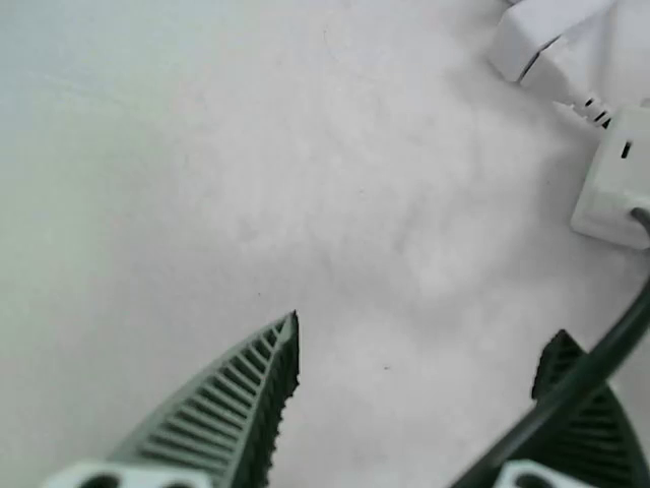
Question: How far does the camera sit from the surface at column 63, row 465? I need it in metres.
Answer: I'd say 0.184 meters.

Question: How far away does the surface at column 173, row 383 sit from the point where this was shot? I need it in metres.
Answer: 0.188 meters, roughly.

Question: So is the surface at column 241, row 190 further from the camera than 0.1 meters, would you say?
Answer: yes

Question: Estimate how far from the lens the surface at column 300, row 187 is. I need it in metres.
Answer: I'd estimate 0.205 meters.

Question: Roughly how far is the surface at column 63, row 465 from the surface at column 239, row 257 in the actual scene? I need it in metres.
Answer: Straight line: 0.108 meters.

